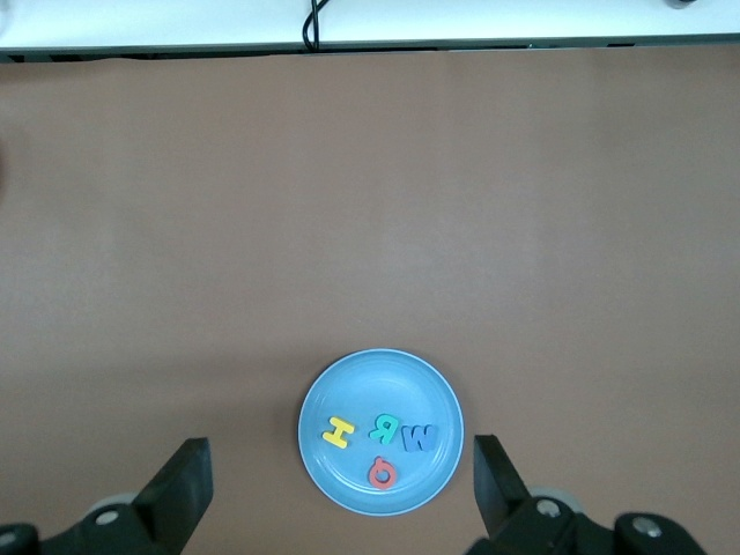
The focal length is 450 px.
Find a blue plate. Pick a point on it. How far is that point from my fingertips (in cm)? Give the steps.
Where the fingertips would meet: pixel (343, 442), depth: about 16.4 cm
Blue plate: pixel (437, 399), depth: about 55.1 cm
Ahead = object depth - fingertip depth = 55.1 - 16.4 = 38.7 cm
Right of the fingertips: about 9.1 cm
Down from the fingertips: about 8.8 cm
Straight-line distance = sqrt(ahead^2 + right^2 + down^2) = sqrt(38.7^2 + 9.1^2 + 8.8^2) = 40.7 cm
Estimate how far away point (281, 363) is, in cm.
56.0
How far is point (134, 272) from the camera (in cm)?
56.5
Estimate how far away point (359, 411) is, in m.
0.553
